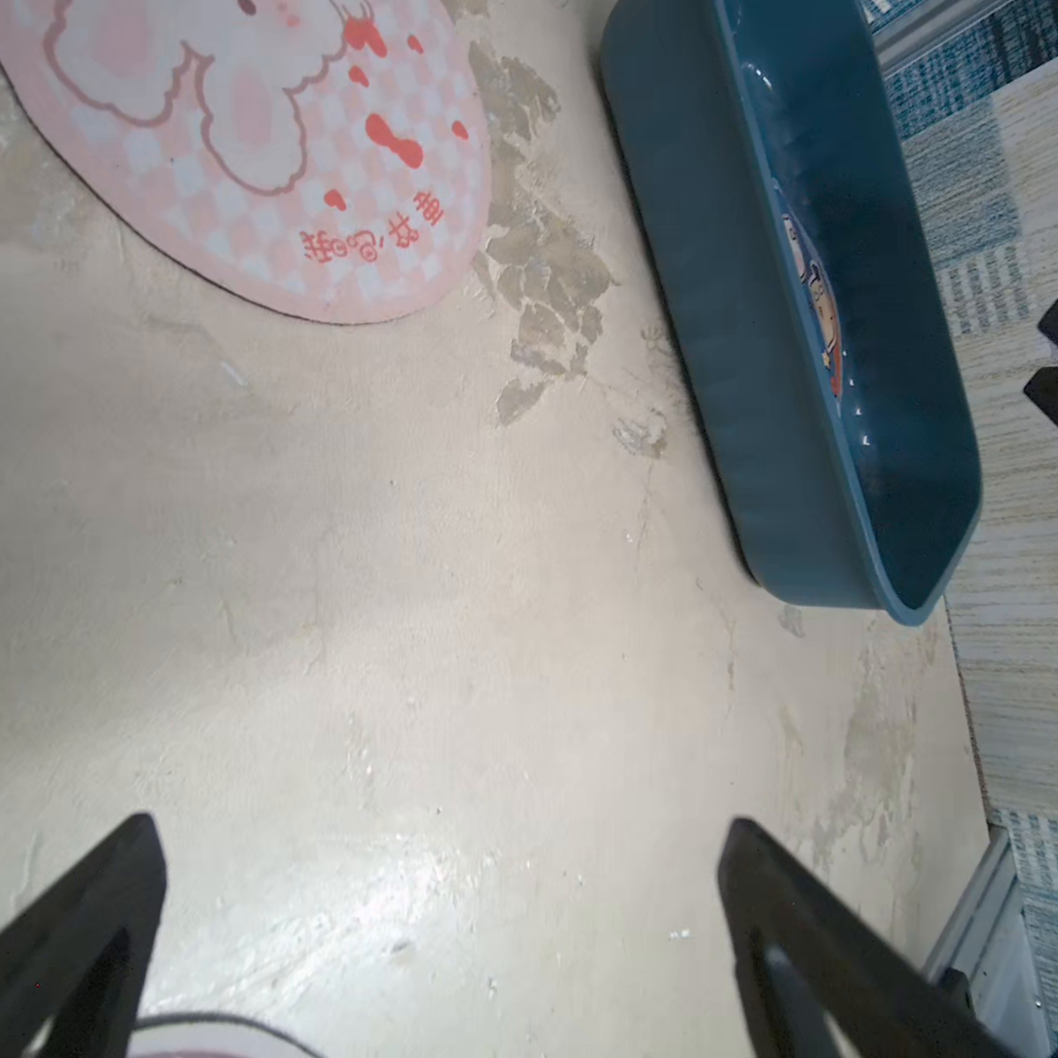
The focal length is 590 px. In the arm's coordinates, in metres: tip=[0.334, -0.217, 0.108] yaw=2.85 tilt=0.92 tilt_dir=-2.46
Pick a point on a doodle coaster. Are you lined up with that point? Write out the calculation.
Doodle coaster: at (275, 130)
Going straight down, the gripper lands at: (266, 776)
Gap right in the picture ≈ -0.017 m
Gap up in the picture ≈ 0.184 m
Picture right, in the arm's axes = (cos(yaw), sin(yaw)) = (cos(2.85), sin(2.85)) = (-0.958, 0.287)
Picture up, in the arm's axes = (-sin(yaw), cos(yaw)) = (-0.287, -0.958)
Move = gap right × picture right + gap up × picture up = -0.017 × (-0.958, 0.287) + 0.184 × (-0.287, -0.958) = (-0.037, -0.181) m
New position = tip + move = (0.334, -0.217) + (-0.037, -0.181) = (0.297, -0.398) m
Length of the move = √((-0.037)² + (-0.181)²) = 0.185 m
Lined up (within 0.02 m)? 0.185 ≥ 0.02, so no
